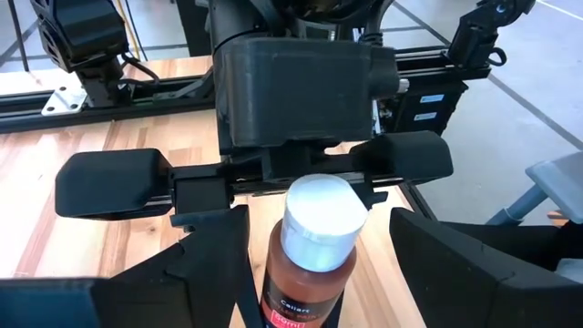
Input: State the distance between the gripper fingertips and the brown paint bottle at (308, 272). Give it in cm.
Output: 2.0
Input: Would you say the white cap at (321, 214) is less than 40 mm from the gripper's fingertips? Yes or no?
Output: Yes
